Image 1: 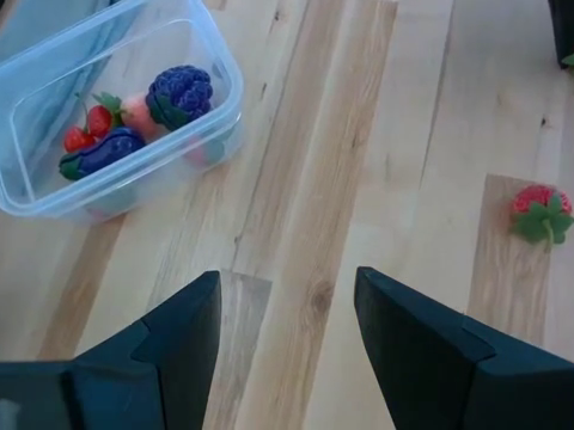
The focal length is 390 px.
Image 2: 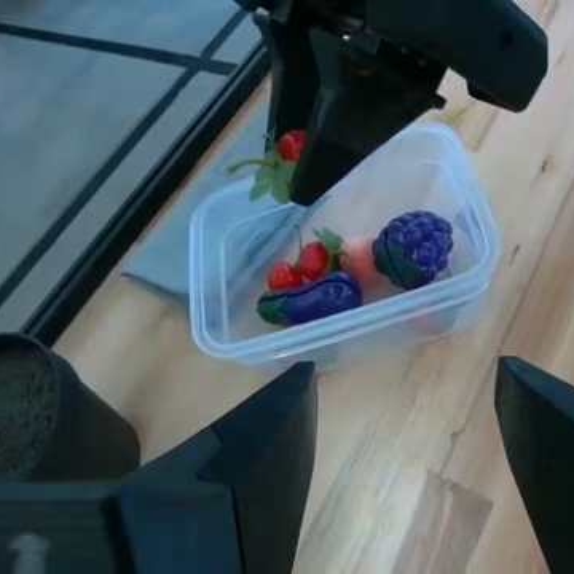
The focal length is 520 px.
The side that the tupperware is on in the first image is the left.
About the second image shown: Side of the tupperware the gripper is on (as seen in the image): left
